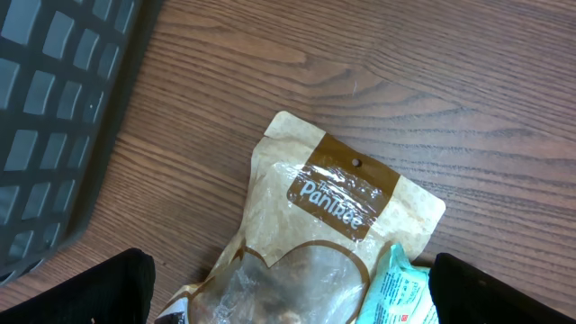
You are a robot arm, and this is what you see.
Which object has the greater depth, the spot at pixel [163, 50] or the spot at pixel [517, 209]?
the spot at pixel [163, 50]

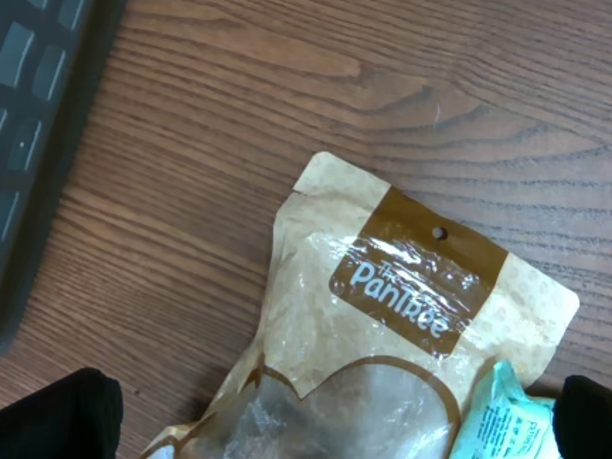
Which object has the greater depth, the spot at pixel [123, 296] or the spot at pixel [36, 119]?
the spot at pixel [123, 296]

